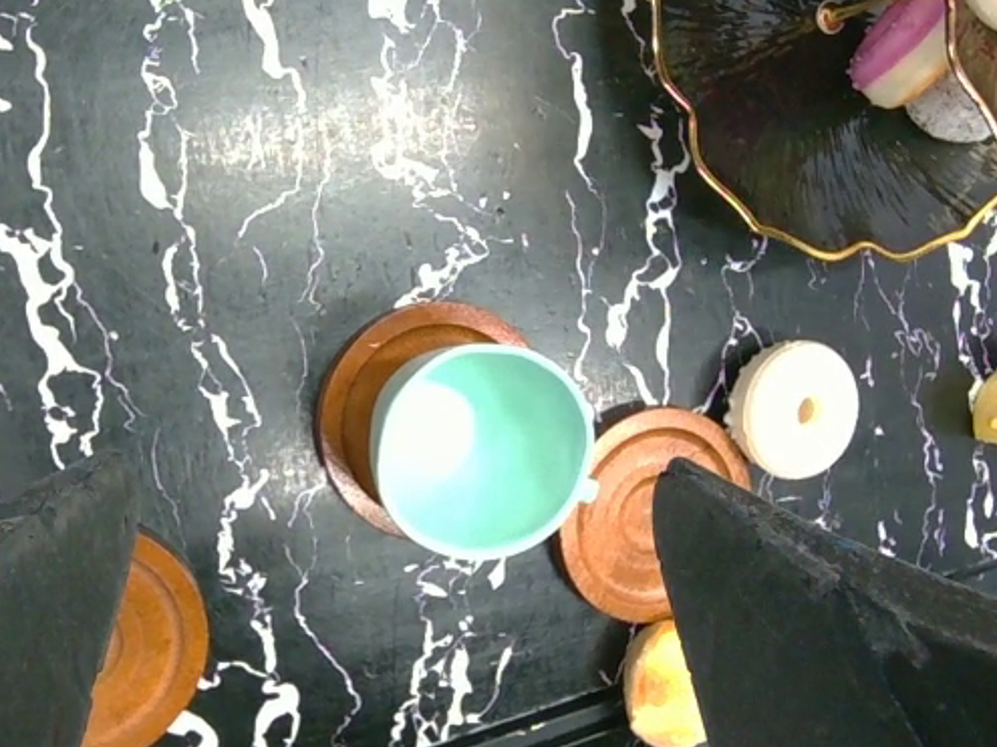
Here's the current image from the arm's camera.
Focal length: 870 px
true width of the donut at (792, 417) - 2.8 inches
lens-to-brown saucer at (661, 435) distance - 17.0 inches
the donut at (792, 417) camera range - 16.9 inches
